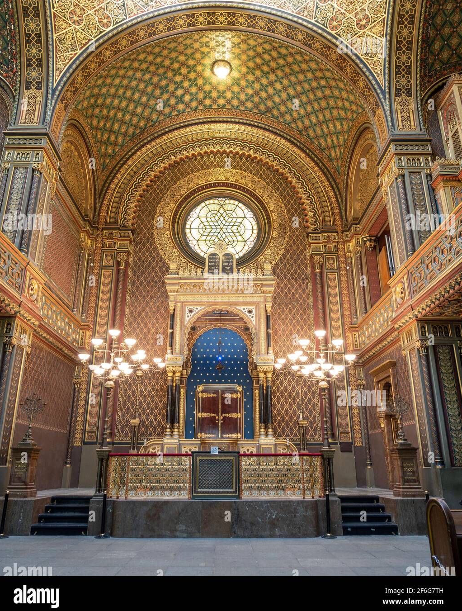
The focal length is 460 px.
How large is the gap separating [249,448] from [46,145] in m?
9.14

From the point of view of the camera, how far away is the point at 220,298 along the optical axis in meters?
13.7

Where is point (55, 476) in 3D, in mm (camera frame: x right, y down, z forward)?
(-4429, 4319, 11559)

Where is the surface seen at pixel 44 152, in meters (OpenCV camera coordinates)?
(-4.32, -3.53, 10.51)

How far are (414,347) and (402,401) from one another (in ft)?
4.01

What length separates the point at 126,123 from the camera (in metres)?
14.8

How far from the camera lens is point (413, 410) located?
951 centimetres

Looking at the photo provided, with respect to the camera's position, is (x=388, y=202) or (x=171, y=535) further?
(x=388, y=202)

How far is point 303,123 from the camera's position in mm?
15091

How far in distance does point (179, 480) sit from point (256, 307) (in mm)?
6986

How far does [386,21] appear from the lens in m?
10.7

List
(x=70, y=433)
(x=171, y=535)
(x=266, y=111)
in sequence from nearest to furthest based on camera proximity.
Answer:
(x=171, y=535), (x=70, y=433), (x=266, y=111)

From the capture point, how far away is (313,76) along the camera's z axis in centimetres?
1363

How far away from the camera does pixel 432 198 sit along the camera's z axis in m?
10.3

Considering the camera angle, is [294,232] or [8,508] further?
[294,232]

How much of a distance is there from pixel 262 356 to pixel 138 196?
680 centimetres

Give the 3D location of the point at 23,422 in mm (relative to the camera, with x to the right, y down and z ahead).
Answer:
(-4300, 2423, 9454)

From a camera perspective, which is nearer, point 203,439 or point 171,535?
point 171,535

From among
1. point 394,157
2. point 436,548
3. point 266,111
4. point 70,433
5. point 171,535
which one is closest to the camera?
point 436,548

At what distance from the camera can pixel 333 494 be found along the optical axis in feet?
24.7

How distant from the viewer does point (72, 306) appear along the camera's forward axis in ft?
44.1

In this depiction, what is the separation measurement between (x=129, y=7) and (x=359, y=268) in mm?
9516
